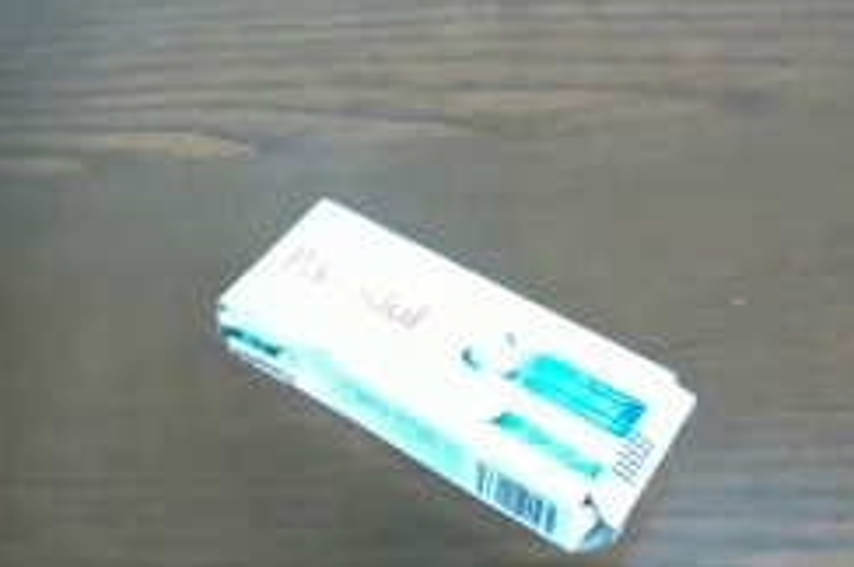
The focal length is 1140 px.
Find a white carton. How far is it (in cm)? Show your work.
Position in the image: (523, 407)
Opposite edges: (402, 445), (495, 288)
Span in pixels = √((495 - 402)² + (445 - 288)²) = 182 px
Real span ≈ 5.1 cm
Depth = focal length · real span / span in pixels = 1140 · 5.1 / 182 = 31.9 cm
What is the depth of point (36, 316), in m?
0.365
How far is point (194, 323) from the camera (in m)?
0.359
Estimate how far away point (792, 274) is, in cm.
35.0
